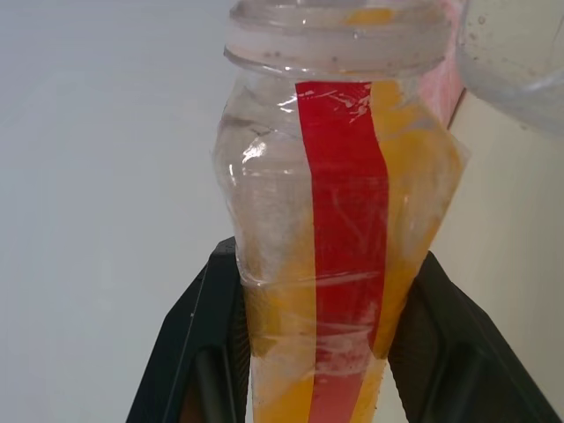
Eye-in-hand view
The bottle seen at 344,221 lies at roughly 5.9 centimetres from the camera.
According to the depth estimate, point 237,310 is 6.4 centimetres from the camera.
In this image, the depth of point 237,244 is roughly 6.7 centimetres.
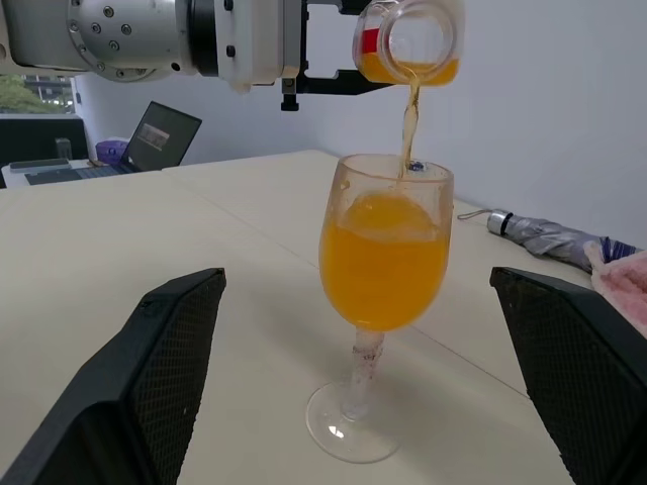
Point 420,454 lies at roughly 24.8 centimetres from the camera.
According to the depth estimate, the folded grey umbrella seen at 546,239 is 53.1 centimetres from the camera.
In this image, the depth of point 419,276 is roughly 20.2 centimetres.
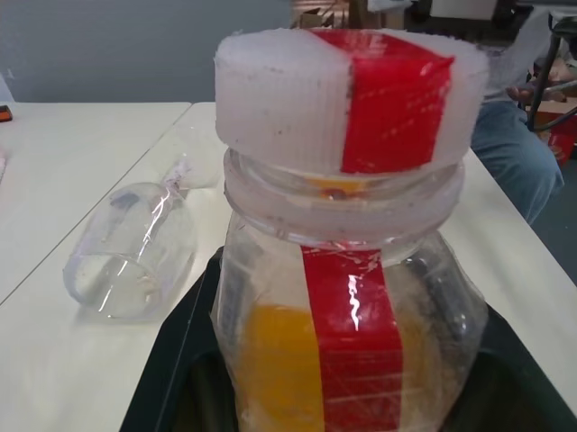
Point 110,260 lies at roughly 28.2 centimetres from the camera.
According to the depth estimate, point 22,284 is 26.6 centimetres from the camera.
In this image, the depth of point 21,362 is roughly 21.3 centimetres.
